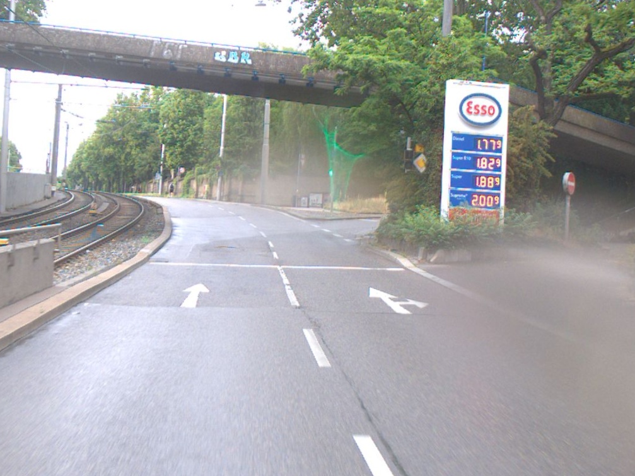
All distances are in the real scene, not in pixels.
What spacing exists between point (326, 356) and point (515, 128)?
23.2 meters

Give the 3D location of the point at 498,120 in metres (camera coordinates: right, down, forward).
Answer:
(5.06, -3.15, 29.02)

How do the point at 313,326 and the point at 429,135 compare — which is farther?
the point at 429,135

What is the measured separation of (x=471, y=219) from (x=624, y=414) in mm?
19256

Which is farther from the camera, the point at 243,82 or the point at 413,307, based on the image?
the point at 243,82

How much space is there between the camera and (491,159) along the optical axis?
29009 millimetres

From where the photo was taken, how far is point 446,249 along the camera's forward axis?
26716 millimetres

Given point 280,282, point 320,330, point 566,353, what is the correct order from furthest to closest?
1. point 280,282
2. point 320,330
3. point 566,353

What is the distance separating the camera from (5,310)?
1219 cm

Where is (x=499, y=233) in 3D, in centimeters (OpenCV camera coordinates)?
(492, -13, 2823)

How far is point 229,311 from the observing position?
1463cm

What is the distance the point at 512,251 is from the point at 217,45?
14263mm

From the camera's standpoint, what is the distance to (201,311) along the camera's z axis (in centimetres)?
1439

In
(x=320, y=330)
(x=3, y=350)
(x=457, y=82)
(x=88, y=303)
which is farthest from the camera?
(x=457, y=82)

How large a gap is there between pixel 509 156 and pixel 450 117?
10.6 ft

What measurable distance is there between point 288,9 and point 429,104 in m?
12.7

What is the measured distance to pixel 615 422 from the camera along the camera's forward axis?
7.75 meters

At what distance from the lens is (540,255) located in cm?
2901

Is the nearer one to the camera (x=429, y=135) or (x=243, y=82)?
(x=429, y=135)

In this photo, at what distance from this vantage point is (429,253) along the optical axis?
26729mm

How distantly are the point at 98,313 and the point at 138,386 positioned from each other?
205 inches

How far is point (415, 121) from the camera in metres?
31.5

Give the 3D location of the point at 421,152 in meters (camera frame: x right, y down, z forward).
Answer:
(3.02, -2.38, 30.06)
